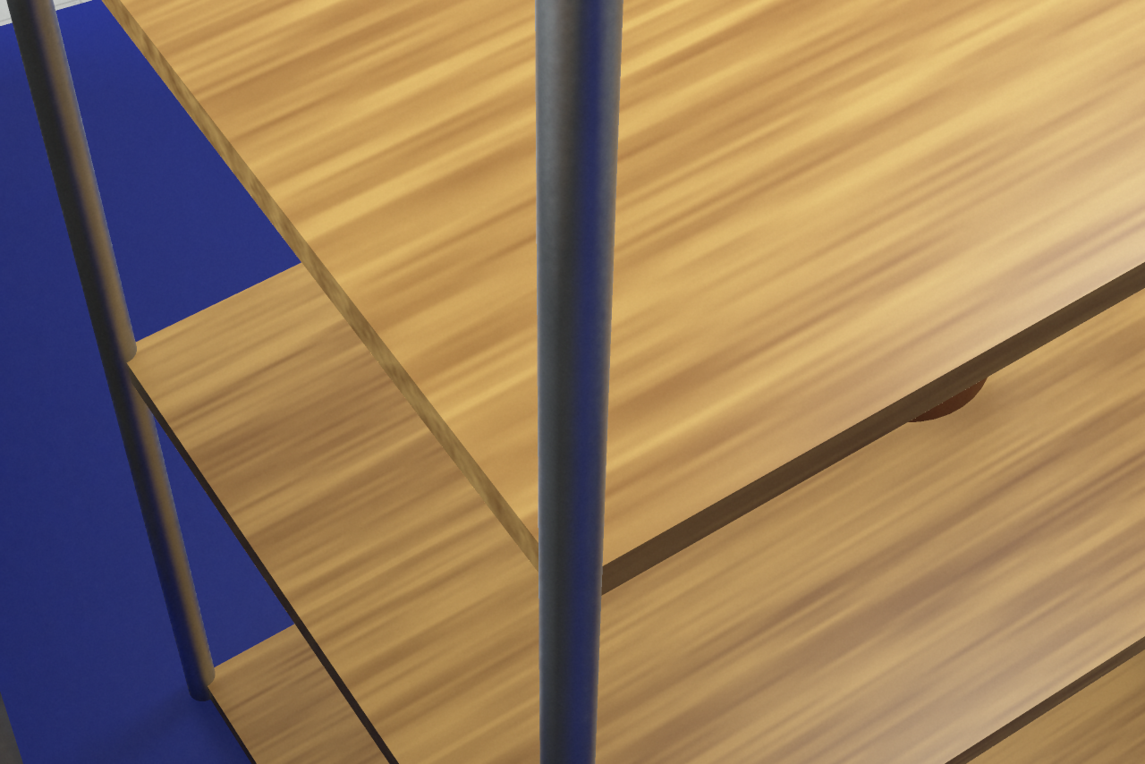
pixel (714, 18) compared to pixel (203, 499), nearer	pixel (714, 18)
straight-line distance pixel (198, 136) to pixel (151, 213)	52 mm
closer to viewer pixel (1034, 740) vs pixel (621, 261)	pixel (621, 261)
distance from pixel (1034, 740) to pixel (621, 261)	469 mm
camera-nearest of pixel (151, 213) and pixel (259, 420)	pixel (259, 420)
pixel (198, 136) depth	1074 mm
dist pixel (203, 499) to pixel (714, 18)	496 mm
